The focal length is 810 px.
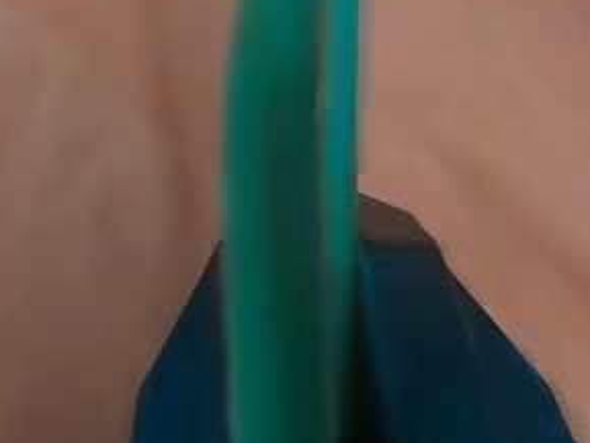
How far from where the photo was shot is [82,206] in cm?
10.9

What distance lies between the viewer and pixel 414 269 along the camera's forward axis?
0.236 feet

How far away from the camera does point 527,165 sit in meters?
0.120

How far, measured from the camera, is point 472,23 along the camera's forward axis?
12.7 centimetres

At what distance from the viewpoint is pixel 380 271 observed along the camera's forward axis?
0.071 meters

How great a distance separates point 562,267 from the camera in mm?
116

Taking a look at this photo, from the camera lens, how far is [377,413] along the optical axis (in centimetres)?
6.3

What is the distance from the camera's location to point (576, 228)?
4.61 inches

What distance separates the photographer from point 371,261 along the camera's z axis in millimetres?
72
